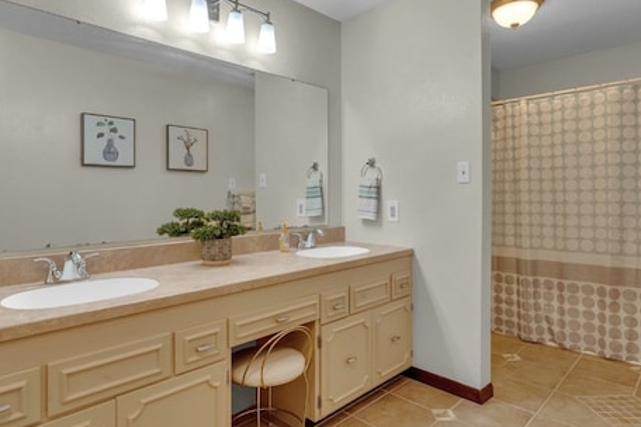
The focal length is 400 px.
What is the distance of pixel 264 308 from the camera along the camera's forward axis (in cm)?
168

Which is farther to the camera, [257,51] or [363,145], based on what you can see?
[363,145]

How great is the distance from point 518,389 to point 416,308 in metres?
0.73

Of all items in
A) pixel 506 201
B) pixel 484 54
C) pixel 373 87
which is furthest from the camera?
pixel 506 201

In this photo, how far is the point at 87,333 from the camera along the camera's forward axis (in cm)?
120

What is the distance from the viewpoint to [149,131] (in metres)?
1.88

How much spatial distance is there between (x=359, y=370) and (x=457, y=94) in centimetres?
163

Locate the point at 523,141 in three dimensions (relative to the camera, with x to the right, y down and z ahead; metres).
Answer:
(1.58, -0.57, 3.09)

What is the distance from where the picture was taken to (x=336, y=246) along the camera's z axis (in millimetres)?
2626

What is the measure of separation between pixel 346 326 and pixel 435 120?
51.2 inches

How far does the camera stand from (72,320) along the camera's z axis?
1.15m

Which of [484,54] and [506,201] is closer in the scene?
[484,54]

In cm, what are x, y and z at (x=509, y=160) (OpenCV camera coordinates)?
(152, -43, 319)

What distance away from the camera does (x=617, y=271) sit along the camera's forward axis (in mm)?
2778

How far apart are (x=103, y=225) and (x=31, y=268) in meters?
0.32

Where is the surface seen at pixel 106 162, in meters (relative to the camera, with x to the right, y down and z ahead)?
(-0.98, -0.24, 1.76)

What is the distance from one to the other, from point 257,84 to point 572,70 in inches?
117

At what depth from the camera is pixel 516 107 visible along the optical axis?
3.12m

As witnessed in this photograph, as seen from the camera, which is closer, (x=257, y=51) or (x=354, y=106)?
(x=257, y=51)

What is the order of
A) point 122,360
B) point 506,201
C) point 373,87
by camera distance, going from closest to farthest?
1. point 122,360
2. point 373,87
3. point 506,201

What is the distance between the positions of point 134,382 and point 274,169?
4.76ft

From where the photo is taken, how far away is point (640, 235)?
2686 mm

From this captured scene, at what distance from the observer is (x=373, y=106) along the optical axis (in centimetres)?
264
